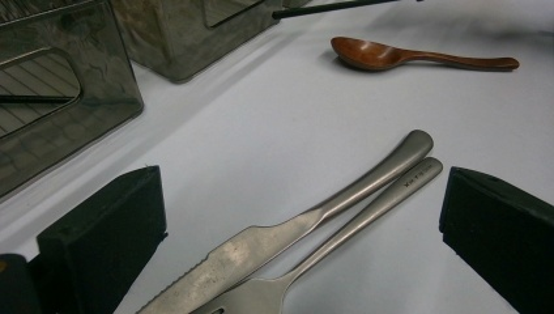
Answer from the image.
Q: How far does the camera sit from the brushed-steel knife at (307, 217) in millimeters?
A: 155 mm.
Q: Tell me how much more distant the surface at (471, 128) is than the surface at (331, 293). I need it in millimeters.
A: 80 mm.
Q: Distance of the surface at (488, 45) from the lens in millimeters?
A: 296 mm.
